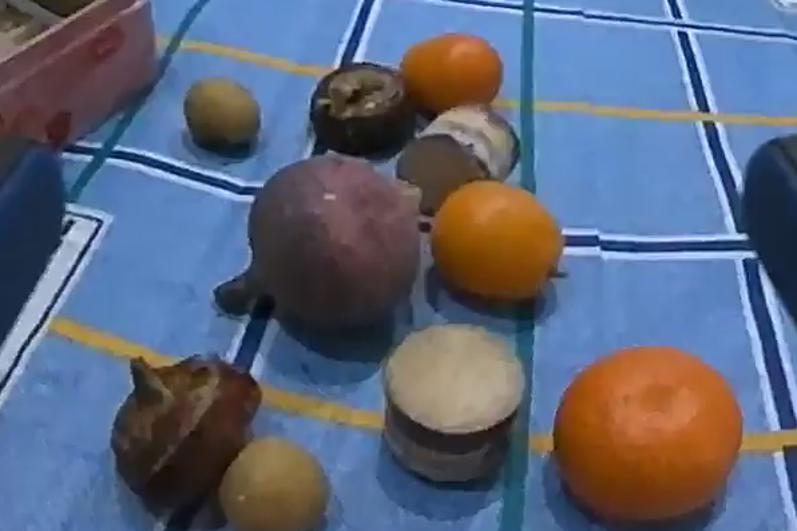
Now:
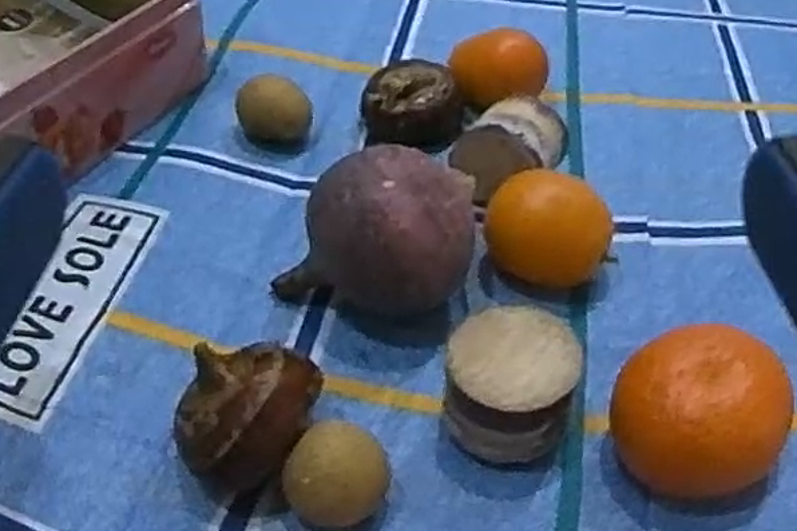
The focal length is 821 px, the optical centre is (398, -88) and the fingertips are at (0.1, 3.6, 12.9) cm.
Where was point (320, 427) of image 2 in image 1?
[258, 443]
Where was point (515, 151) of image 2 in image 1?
[464, 162]
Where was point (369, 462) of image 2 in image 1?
[307, 480]
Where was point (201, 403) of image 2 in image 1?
[137, 417]
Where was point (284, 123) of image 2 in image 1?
[231, 127]
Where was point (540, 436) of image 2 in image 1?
[482, 457]
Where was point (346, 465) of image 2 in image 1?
[282, 483]
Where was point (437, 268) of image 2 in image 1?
[379, 282]
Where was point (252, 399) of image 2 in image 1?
[187, 414]
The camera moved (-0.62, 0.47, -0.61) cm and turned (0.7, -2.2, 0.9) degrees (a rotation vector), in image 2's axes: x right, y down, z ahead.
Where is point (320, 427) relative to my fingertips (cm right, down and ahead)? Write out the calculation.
Same point in image 1: (258, 443)
Lens distortion: too large to triangulate
Depth ≈ 16.3 cm
Right of the camera ≈ -1.8 cm
Down from the camera ≈ 11.9 cm
From the fingertips = (right, down, depth) − fingertips = (-1.8, 11.9, 16.3) − (0.1, 3.6, 12.9) = (-1.9, 8.3, 3.4) cm
If I closed now, would that point be between the fingertips? no
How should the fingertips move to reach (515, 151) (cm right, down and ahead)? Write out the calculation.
Same point in image 1: (464, 162)
Lens distortion: small
Corrected for the turn = (464, 162) rotated by (-0.7, 2.2, -0.9) degrees = (500, 173)
Shift in y = 173 − 151 = 22 px
Pixels from centre = 173 − (-88) = 261 px
Depth = (focal length × move down − pixels from centre × move ahead) ÷ shift = (821 × 0.47 − 261 × (-0.61)) ÷ 22 = (385.87 − (-159.21)) ÷ 22 = 545.08 ÷ 22 = 24.8 cm
Right of the camera ≈ 3.7 cm
Down from the camera ≈ 7.5 cm
From the fingertips = (right, down, depth) − fingertips = (3.7, 7.5, 24.8) − (0.1, 3.6, 12.9) = (3.6, 3.9, 11.9) cm
If I closed now, would that point be between the fingertips? no
